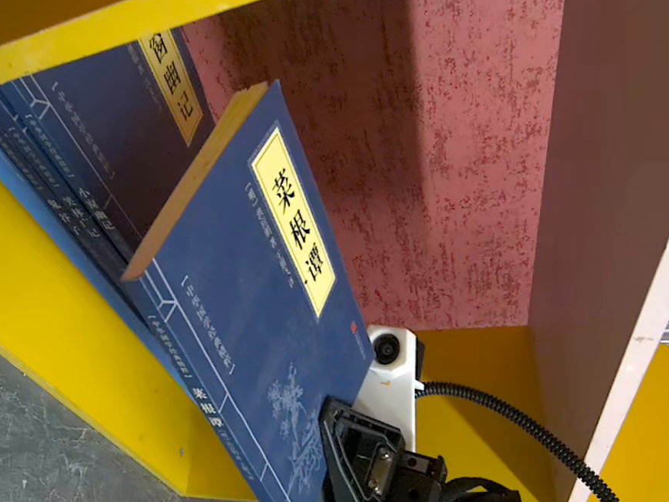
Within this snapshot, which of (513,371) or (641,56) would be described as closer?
(641,56)

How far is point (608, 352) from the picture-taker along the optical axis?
0.32 meters

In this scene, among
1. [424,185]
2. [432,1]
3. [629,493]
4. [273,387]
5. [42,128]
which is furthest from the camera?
[424,185]

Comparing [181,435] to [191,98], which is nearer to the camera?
[191,98]

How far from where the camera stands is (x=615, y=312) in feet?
0.98

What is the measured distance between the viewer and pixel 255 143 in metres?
0.23

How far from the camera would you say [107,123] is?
0.23m

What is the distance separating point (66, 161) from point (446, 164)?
0.57 m

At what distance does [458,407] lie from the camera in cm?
58.0

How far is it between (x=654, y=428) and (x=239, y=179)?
494 mm

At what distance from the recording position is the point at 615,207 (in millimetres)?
290

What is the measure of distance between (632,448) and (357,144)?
0.42 metres

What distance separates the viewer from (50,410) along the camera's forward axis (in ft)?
1.27

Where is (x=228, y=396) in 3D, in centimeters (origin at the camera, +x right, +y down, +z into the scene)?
(-4.4, 5.6, 20.2)

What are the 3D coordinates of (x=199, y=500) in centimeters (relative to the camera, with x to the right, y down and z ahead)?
(-17.7, 30.3, 62.6)

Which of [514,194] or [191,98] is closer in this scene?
[191,98]

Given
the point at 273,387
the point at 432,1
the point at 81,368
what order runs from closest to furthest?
the point at 273,387
the point at 81,368
the point at 432,1

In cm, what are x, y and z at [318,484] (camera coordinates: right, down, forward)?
(-1.1, 12.4, 28.7)

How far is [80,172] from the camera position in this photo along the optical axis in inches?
8.44

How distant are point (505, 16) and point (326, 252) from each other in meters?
0.38

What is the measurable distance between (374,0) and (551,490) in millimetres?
471

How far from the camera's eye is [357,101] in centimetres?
64.2

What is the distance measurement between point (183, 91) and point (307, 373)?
0.17m
